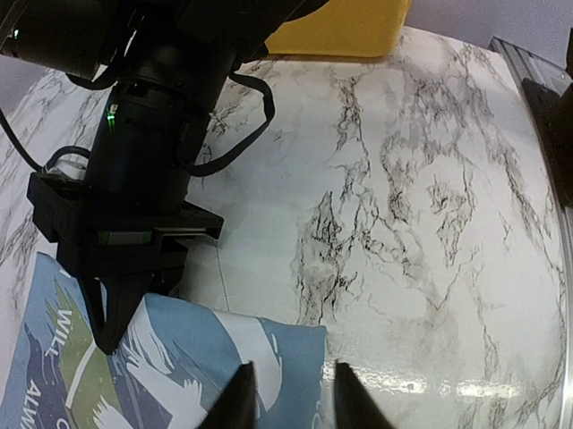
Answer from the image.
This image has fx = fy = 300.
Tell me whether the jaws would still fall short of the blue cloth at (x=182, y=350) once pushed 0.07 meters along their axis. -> no
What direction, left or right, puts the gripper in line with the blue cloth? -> For the blue cloth, it's left.
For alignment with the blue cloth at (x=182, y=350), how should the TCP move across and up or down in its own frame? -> It's 0.059 meters to the left and 0.034 meters down in the gripper's frame.
